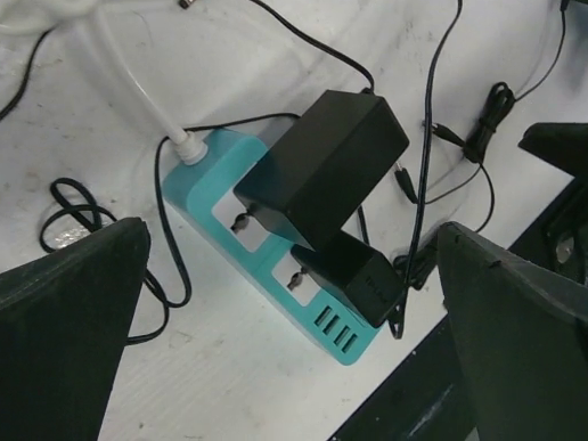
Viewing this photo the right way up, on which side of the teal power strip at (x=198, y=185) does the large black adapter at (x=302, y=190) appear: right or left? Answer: Right
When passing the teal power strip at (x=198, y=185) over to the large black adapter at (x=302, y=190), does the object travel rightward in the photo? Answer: Yes
